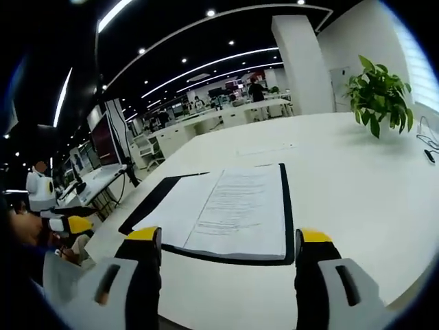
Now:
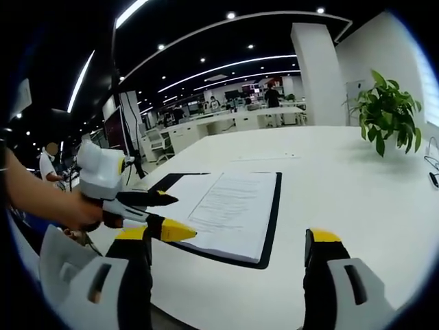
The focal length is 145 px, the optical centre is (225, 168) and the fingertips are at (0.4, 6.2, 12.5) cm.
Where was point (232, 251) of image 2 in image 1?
[254, 251]
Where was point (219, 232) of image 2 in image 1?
[235, 232]
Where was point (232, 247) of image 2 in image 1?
[253, 247]
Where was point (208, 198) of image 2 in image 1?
[213, 198]
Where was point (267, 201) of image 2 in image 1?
[277, 194]
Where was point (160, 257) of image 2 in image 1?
[170, 268]
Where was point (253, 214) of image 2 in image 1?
[266, 209]
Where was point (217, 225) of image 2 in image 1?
[230, 226]
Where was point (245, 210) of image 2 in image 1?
[256, 206]
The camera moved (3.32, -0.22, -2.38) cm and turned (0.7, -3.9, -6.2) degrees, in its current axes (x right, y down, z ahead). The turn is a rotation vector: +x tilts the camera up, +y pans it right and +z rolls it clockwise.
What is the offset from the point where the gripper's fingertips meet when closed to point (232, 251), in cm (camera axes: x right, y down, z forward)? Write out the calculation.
Same point in image 1: (254, 251)
Lens distortion: too large to triangulate
Depth: about 22.0 cm
Right of the camera: about 1.2 cm
Down from the camera: about 14.1 cm
Offset = (right, down, depth) - fingertips = (1.2, 14.1, 22.0) - (0.4, 6.2, 12.5) = (0.8, 7.9, 9.5) cm
If I closed now, would that point be between the fingertips? no
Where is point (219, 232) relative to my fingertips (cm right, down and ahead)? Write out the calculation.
Same point in image 1: (235, 232)
Lens distortion: small
Corrected for the turn = (235, 232) rotated by (-0.7, 3.9, 6.2) degrees = (238, 236)
Parallax in x = 238 - 219 = 19 px
Pixels from centre = 238 - 225 = 13 px
Depth = (focal length * move right - pixels from centre * move ahead) / parallax = (145 * 3.32 - 13 * (-2.38)) / 19 = (481.4 - (-30.94)) / 19 = 512.34 / 19 = 27.0 cm
Right of the camera: about -1.0 cm
Down from the camera: about 12.5 cm
Offset = (right, down, depth) - fingertips = (-1.0, 12.5, 27.0) - (0.4, 6.2, 12.5) = (-1.4, 6.3, 14.5) cm
If I closed now, would that point be between the fingertips? no
